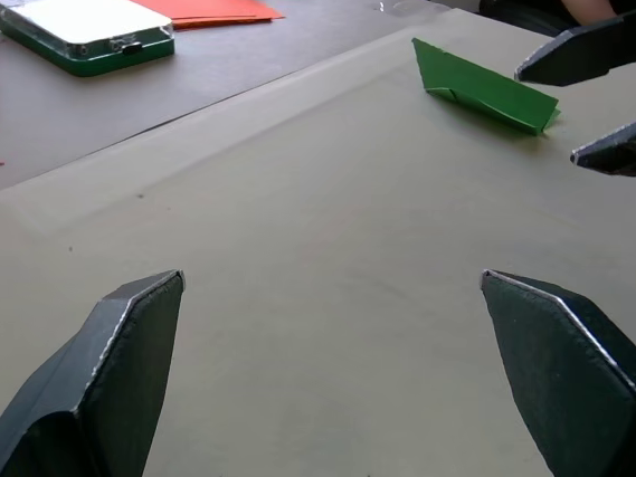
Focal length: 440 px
Question: How far is the paper airplane from where the picture was taken?
Answer: 36 cm

Question: How long is the paper airplane physically?
Answer: 12 cm

